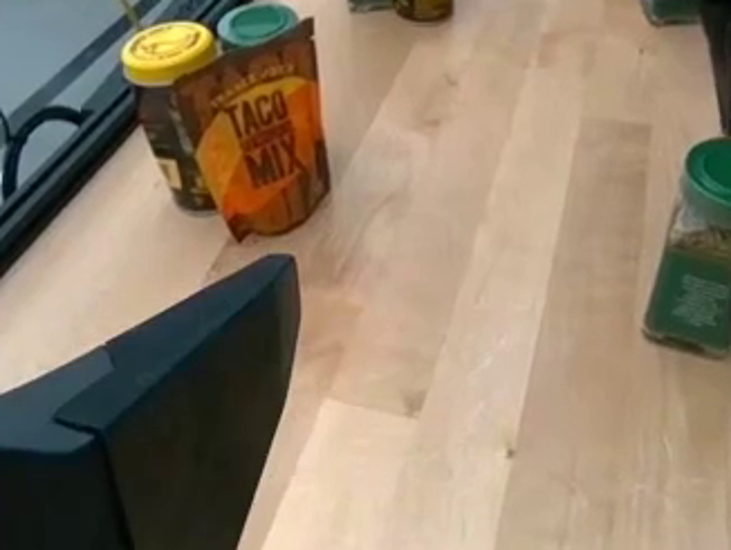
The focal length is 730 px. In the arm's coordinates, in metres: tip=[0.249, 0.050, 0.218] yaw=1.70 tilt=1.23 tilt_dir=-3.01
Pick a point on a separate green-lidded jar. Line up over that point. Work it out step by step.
Separate green-lidded jar: pixel (707, 245)
Where the gripper would land: below the picture
Error right in the picture ≈ 0.101 m
Error up in the picture ≈ 0.149 m
Picture right, in the arm's axes = (cos(yaw), sin(yaw)) = (cos(1.70), sin(1.70)) = (-0.129, 0.992)
Picture up, in the arm's axes = (-sin(yaw), cos(yaw)) = (-0.992, -0.129)
Move = error right × picture right + error up × picture up = 0.101 × (-0.129, 0.992) + 0.149 × (-0.992, -0.129) = (-0.161, 0.081) m
Goal = tip + move = (0.249, 0.050) + (-0.161, 0.081) = (0.088, 0.131) m
Length of the move = √((-0.161)² + 0.081²) = 0.180 m
Lined up to begin with (within 0.02 m)? 0.180 ≥ 0.02, so no
